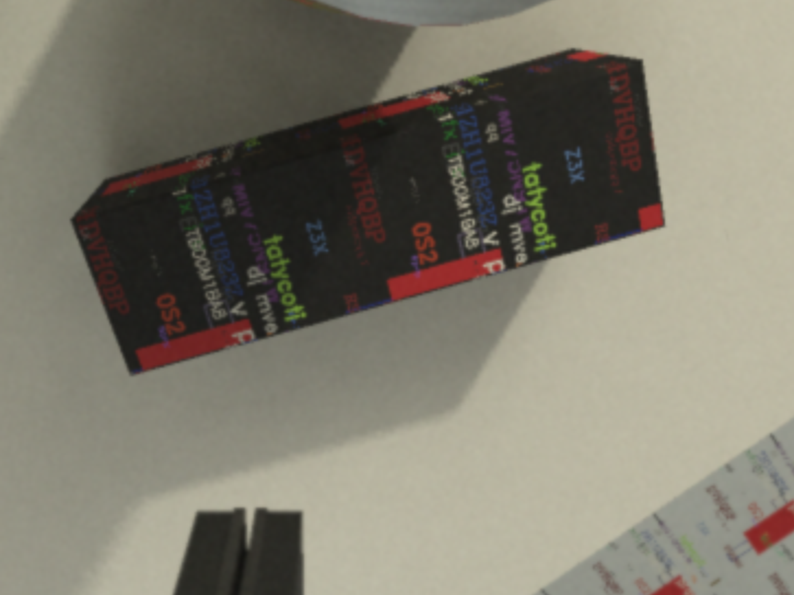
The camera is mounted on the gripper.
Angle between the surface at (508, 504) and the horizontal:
0°
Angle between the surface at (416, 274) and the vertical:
90°
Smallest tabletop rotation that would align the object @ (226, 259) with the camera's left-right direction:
14°
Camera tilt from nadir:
19°
